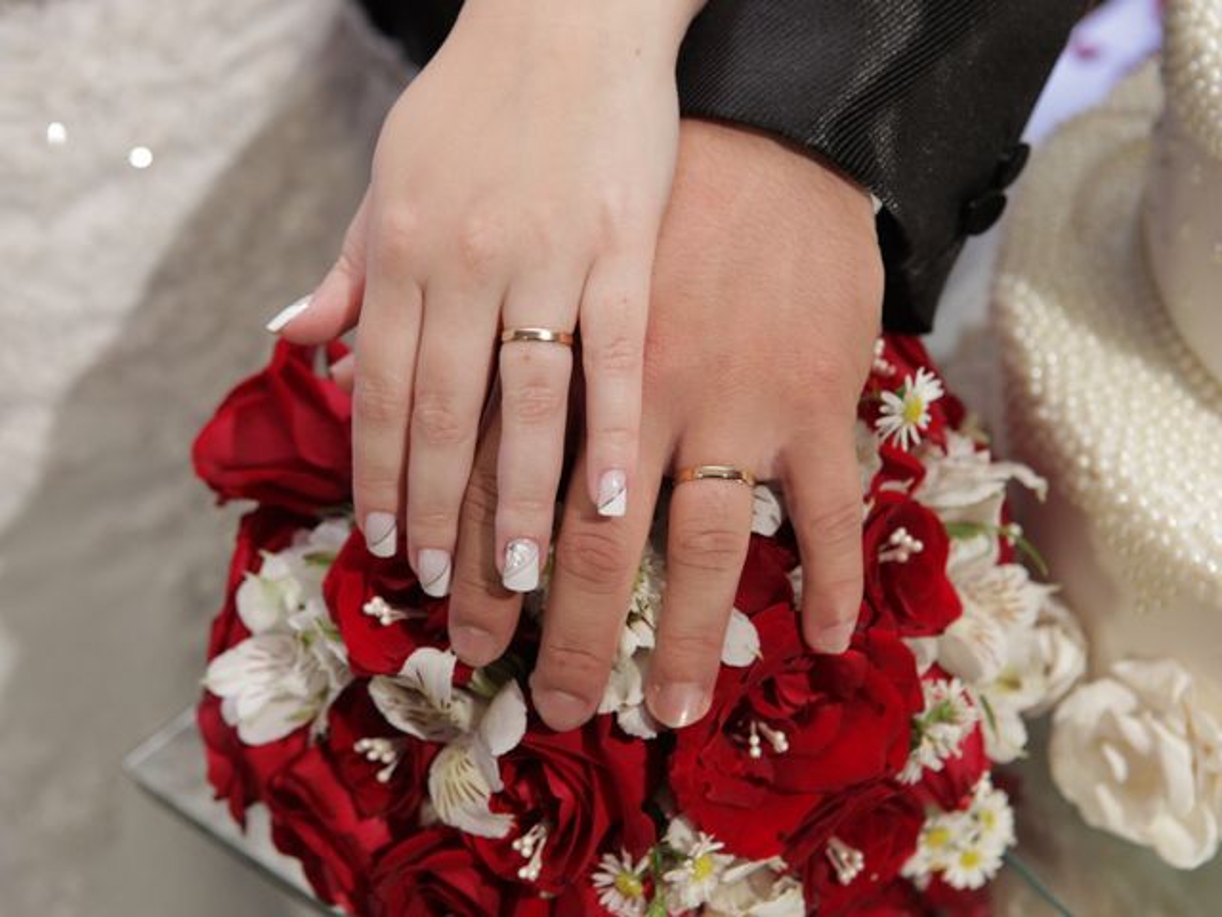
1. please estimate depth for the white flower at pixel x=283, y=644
519 mm.
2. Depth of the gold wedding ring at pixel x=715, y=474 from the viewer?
473 mm.
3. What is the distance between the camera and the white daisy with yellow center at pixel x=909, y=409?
498 mm.
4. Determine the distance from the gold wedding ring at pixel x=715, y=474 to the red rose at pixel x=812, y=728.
70 mm.
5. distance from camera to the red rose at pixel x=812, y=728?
479 mm.
